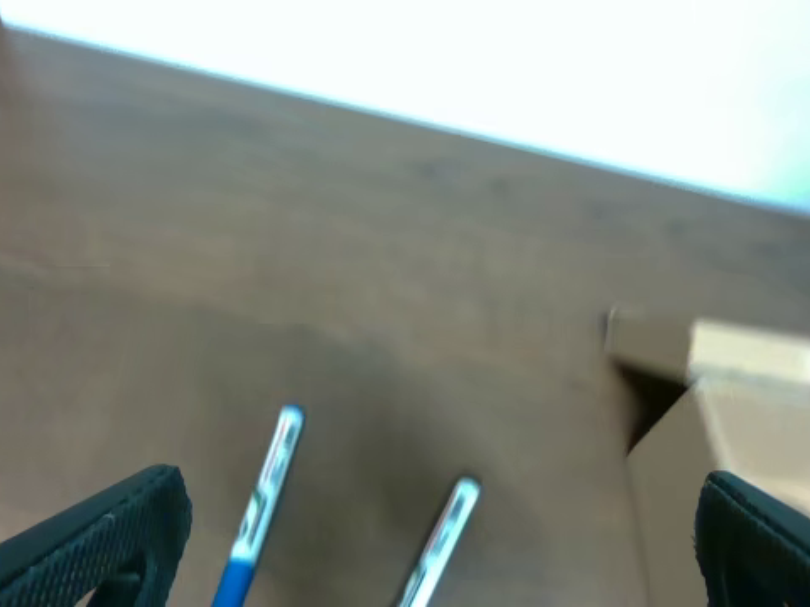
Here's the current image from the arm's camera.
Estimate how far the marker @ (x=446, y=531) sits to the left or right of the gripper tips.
0.2 in to the right

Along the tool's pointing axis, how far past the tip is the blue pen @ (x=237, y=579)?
Roughly 4.9 in

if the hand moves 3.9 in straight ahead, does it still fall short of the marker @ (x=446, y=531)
Yep

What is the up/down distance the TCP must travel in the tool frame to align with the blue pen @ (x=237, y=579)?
7.4 in down

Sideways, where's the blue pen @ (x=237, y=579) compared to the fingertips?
4.2 in to the left

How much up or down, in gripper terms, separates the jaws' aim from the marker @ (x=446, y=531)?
7.6 in down

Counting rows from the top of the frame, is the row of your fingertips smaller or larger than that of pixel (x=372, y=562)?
Smaller

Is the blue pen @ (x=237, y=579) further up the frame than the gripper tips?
Nope

